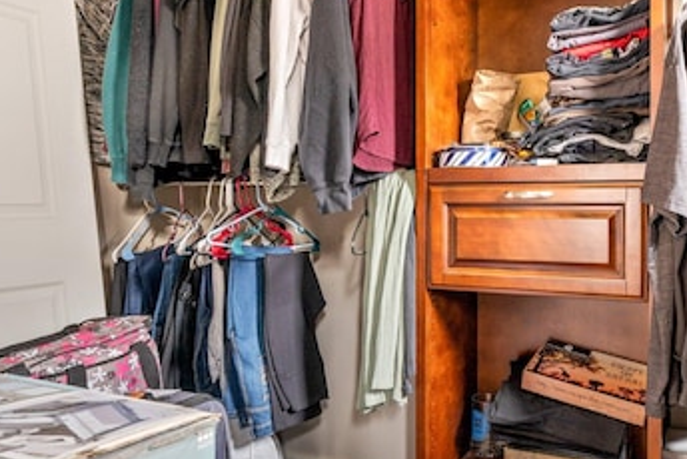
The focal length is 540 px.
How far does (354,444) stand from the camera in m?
1.98

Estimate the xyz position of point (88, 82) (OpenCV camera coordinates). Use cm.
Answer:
(-73, -44, 178)

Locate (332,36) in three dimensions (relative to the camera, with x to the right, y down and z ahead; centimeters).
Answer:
(-2, -47, 132)

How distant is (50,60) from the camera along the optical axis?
5.25ft

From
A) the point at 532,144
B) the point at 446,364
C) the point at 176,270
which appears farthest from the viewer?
the point at 176,270

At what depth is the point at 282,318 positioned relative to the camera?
5.46ft

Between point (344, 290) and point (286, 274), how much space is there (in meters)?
0.32

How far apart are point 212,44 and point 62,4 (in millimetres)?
418

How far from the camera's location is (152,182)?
170 centimetres

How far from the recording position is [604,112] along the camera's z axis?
1154 millimetres

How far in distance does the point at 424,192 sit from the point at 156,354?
0.81 metres

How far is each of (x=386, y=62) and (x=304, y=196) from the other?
0.77 metres

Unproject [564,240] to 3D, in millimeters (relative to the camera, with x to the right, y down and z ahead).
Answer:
(499, 25, 1143)

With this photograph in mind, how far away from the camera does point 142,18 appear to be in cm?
166

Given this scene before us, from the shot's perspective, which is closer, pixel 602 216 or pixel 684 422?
pixel 602 216

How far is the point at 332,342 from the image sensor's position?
1.98 metres

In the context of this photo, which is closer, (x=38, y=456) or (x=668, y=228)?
(x=38, y=456)

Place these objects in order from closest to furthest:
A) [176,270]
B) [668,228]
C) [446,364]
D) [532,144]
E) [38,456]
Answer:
[38,456], [668,228], [532,144], [446,364], [176,270]

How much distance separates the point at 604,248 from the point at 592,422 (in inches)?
20.4

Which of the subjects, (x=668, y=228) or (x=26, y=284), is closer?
(x=668, y=228)

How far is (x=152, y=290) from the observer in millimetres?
1831

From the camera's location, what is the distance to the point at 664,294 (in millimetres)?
953

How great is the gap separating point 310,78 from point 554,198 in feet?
2.15
